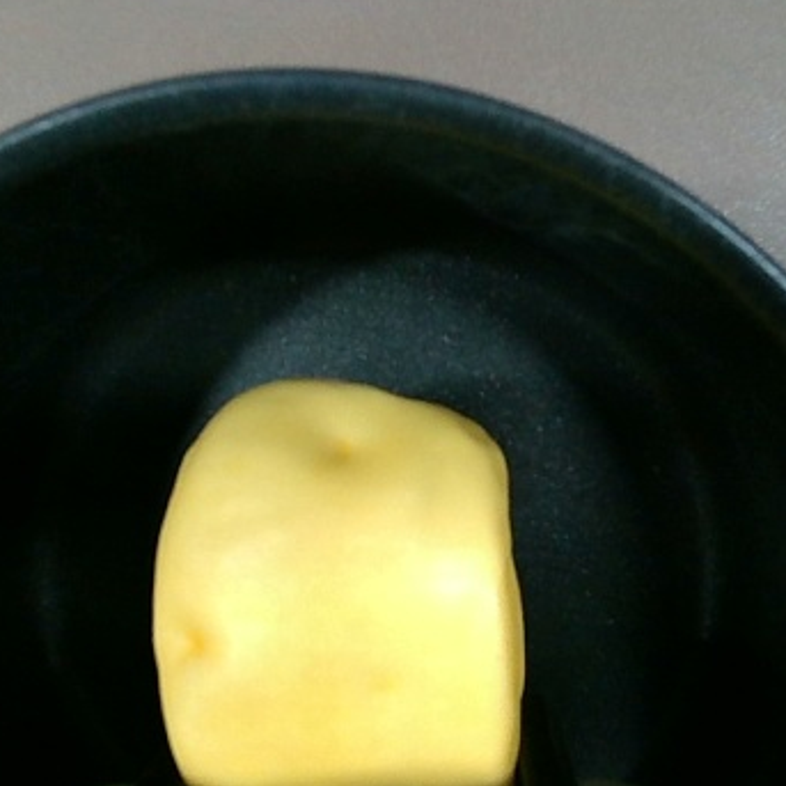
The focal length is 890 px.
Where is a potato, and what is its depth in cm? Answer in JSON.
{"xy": [340, 651], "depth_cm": 11.6}
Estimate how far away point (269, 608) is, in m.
0.116
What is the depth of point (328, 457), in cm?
12.2
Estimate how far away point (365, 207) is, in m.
0.161
